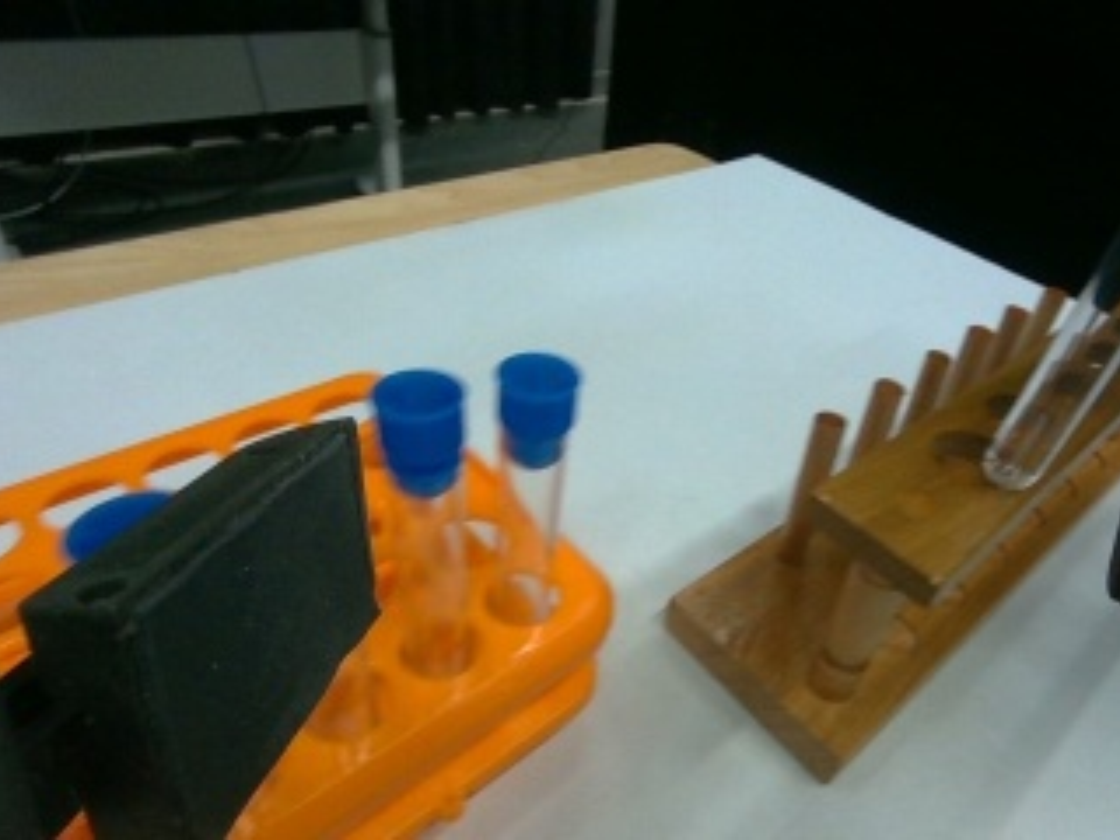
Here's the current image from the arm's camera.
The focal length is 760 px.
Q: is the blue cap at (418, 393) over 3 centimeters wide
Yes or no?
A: no
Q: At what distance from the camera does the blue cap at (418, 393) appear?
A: About 13.3 centimeters from the camera.
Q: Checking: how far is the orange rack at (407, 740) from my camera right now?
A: Roughly 15.5 centimeters.
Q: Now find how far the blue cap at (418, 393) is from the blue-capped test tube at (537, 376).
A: My estimate is 2.3 centimeters.
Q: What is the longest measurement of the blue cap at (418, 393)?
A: 2.2 centimeters or so.
